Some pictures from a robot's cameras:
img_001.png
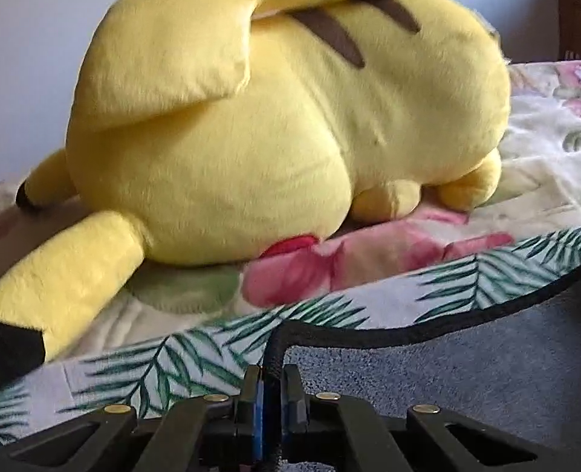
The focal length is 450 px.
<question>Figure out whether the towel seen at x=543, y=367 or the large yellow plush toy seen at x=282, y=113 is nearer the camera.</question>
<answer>The towel is nearer the lens.</answer>
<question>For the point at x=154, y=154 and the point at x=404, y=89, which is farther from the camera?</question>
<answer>The point at x=404, y=89, by depth.</answer>
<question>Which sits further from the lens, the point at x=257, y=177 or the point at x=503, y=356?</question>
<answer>The point at x=257, y=177, by depth.</answer>
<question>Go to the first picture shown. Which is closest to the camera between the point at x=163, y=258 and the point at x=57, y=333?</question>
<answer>Looks like the point at x=57, y=333.</answer>
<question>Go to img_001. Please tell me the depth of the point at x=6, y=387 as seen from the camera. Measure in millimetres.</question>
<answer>212 millimeters.</answer>
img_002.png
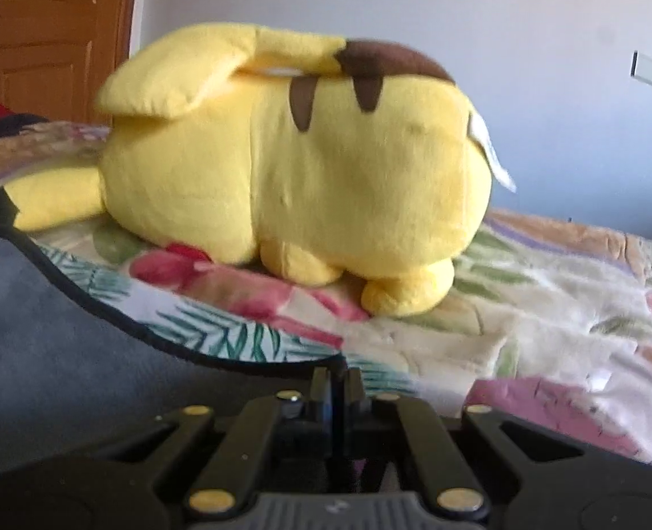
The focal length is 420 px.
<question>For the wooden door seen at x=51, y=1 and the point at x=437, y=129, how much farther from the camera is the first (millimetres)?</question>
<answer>712 millimeters.</answer>
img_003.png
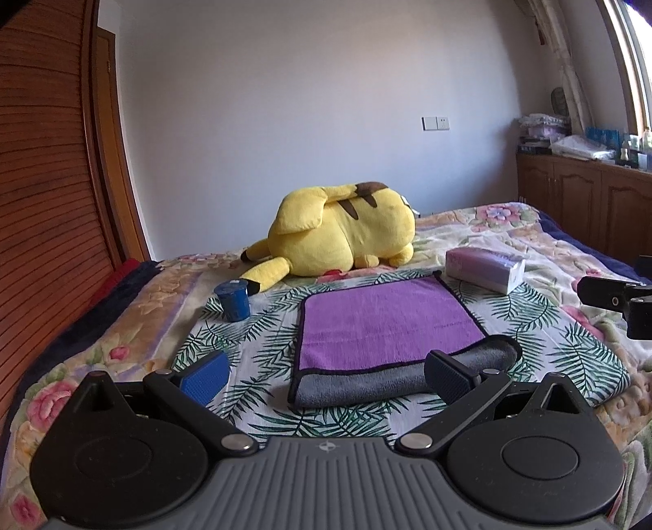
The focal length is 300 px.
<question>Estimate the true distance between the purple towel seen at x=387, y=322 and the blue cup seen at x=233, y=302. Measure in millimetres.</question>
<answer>Looks like 277 millimeters.</answer>
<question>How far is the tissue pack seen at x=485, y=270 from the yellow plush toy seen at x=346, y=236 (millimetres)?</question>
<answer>It comes to 344 millimeters.</answer>
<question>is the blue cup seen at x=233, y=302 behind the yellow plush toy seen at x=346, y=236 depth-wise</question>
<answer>no</answer>
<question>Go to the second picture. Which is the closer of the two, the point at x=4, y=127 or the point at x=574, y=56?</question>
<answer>I'd say the point at x=4, y=127.</answer>
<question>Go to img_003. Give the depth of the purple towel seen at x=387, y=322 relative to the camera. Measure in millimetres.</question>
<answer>Around 476 millimeters.</answer>
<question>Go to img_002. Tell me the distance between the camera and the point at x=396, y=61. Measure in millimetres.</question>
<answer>318 millimeters.</answer>
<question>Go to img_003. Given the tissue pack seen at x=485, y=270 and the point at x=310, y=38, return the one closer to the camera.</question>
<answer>The tissue pack seen at x=485, y=270 is in front.</answer>
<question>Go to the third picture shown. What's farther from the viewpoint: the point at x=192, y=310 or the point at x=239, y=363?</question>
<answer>It's the point at x=192, y=310.</answer>
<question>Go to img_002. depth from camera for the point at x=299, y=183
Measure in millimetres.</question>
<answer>The depth is 329 millimeters.</answer>
